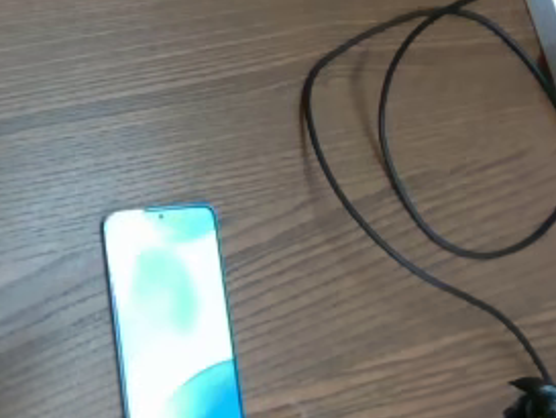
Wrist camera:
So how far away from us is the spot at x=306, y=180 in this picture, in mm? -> 482mm from the camera.
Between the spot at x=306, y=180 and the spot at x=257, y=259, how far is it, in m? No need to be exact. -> Just about 0.07m.
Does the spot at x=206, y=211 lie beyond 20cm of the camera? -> yes
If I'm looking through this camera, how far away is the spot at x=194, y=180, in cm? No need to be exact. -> 45cm from the camera.
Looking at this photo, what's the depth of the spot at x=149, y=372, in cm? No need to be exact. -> The spot at x=149, y=372 sits about 40cm away.
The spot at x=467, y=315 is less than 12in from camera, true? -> no
